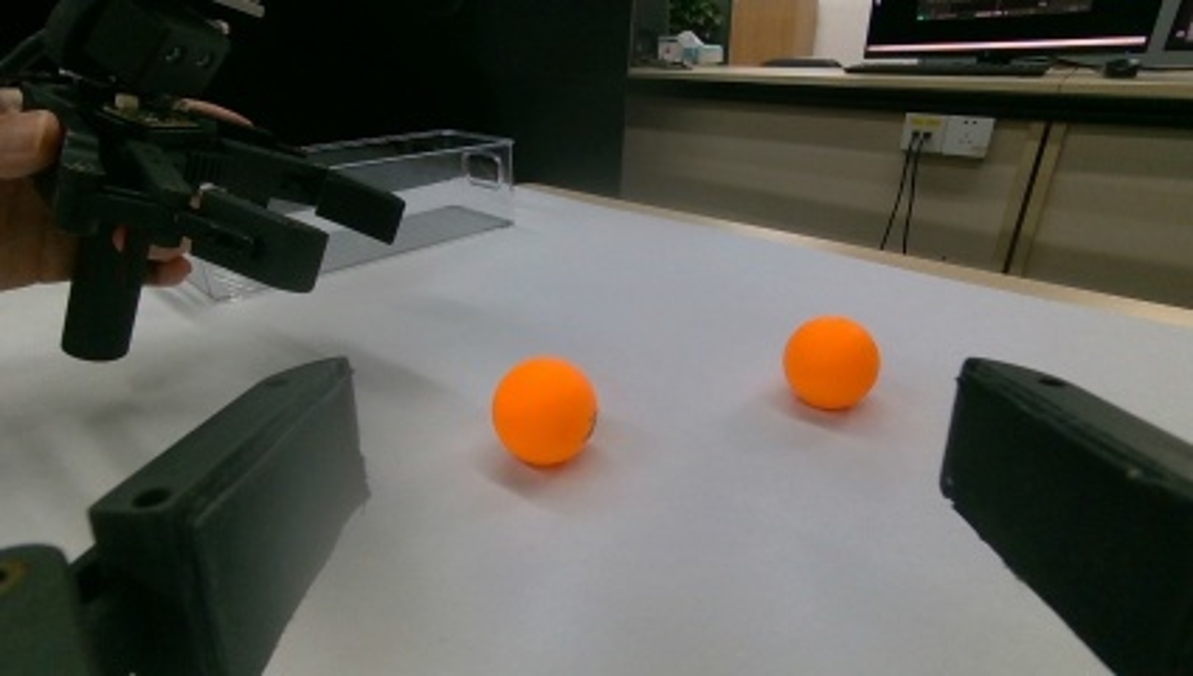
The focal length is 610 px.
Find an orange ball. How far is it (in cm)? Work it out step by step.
Pixel: (544, 398)
Edge pixels: (544, 359), (544, 466)
Size in the image = 466 − 359 = 107 px
Actual size ≈ 3.9 cm
Depth = focal length × actual size / size in the image = 610 × 3.9 / 107 = 22.2 cm
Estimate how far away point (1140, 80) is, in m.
1.144
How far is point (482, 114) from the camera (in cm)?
102.8
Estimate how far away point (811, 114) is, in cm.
153.4
